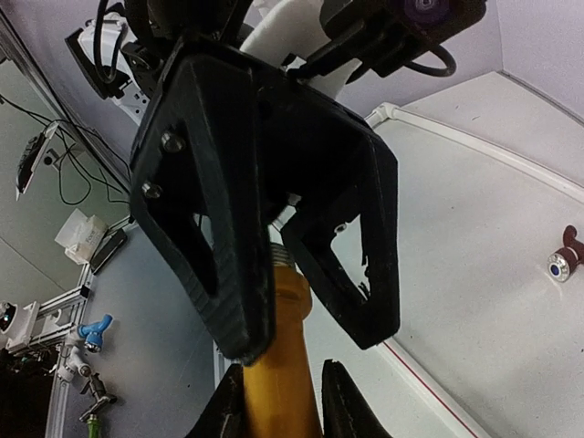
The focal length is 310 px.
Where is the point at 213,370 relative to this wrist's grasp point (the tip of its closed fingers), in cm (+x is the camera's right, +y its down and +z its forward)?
(-11.2, 17.8, 33.7)

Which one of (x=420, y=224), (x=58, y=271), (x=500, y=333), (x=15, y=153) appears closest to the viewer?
(x=500, y=333)

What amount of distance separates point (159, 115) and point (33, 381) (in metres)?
0.897

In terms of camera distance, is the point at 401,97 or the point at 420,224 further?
the point at 401,97

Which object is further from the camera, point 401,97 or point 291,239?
point 401,97

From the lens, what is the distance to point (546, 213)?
0.366m

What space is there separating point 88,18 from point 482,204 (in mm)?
814

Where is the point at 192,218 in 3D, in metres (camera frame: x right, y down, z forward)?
(-0.036, 0.000, 0.119)

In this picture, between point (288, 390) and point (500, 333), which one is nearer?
point (288, 390)

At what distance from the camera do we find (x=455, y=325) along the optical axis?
1.120ft

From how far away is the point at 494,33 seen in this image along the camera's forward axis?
592 mm

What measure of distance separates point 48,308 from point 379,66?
0.996 metres

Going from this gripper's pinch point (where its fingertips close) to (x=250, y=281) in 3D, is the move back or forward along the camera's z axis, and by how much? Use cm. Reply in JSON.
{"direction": "back", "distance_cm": 1.9}

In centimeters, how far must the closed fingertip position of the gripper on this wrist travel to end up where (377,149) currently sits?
9.2

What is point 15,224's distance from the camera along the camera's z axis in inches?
41.57

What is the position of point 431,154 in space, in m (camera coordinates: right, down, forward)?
(0.280, -0.125, 0.554)

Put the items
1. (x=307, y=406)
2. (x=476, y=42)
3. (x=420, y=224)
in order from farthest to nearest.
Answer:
(x=476, y=42) → (x=420, y=224) → (x=307, y=406)

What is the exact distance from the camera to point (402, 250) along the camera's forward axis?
449 millimetres

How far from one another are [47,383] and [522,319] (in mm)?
933

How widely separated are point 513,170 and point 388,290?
0.506m

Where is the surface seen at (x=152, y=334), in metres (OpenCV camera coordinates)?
(-0.247, 0.214, 0.525)

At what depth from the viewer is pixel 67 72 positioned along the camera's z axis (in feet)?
1.755

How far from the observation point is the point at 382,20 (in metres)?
0.086

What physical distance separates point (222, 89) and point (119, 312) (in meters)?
0.670

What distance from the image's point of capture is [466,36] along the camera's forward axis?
1.976 feet

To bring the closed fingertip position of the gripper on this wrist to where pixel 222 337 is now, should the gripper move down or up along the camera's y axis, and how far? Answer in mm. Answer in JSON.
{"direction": "up", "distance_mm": 20}

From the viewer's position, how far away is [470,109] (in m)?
0.590
